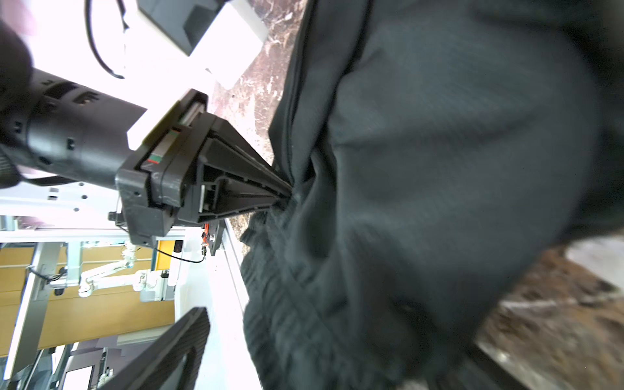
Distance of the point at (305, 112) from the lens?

Roughly 14.2 centimeters.

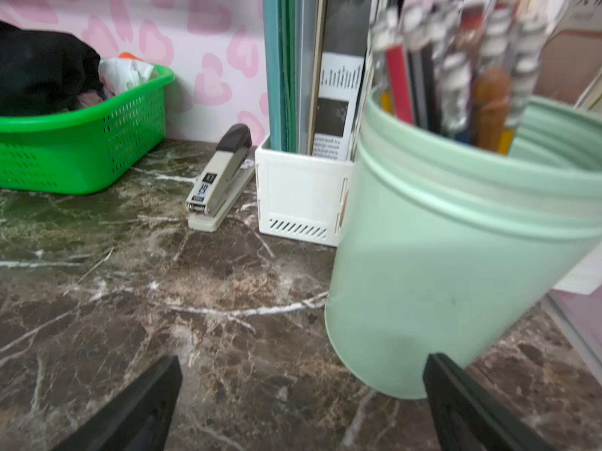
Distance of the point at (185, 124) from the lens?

Roughly 47.4 centimeters.

